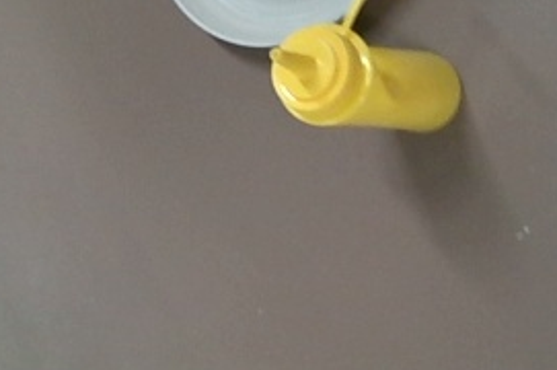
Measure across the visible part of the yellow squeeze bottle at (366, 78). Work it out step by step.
Real size ≈ 3.6 cm
Opposite edges: (364, 126), (368, 46)
Size in pixels = sqrt((368 - 364)^2 + (126 - 46)^2) = 80 px
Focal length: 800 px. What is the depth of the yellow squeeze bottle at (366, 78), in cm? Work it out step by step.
Depth = focal length * real size / size in pixels = 800 * 3.6 / 80 = 36.0 cm
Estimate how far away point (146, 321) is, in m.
0.61
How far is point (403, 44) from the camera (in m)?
0.48
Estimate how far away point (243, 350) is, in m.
0.56
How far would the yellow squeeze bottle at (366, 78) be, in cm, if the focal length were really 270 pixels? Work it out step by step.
Depth = focal length * real size / size in pixels = 270 * 3.6 / 80 = 12.2 cm
